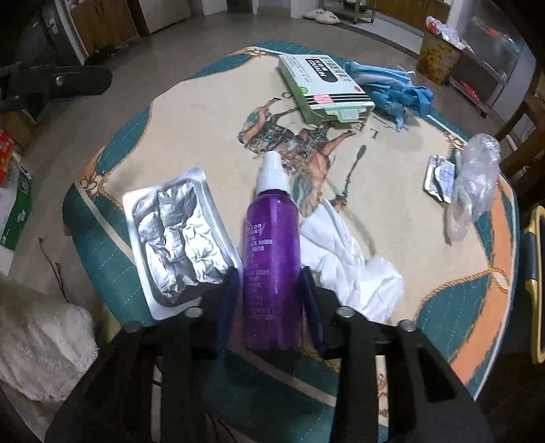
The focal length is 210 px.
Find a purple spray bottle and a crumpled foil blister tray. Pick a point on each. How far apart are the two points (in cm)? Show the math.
Purple spray bottle: at (273, 245), depth ≈ 10.9 cm
Crumpled foil blister tray: at (176, 231), depth ≈ 13.0 cm
Gap across the image ≈ 6.4 cm
Depth gap = 13.0 - 10.9 = 2.1 cm
Total distance = √(gap across the image² + depth gap²) = √(6.4² + 2.1²) = 6.7 cm
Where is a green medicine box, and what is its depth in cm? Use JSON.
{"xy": [324, 88], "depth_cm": 17.5}
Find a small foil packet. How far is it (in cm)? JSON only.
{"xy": [439, 178], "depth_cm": 14.8}
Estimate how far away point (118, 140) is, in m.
0.183
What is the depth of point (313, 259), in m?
0.129
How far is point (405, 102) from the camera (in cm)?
15.7
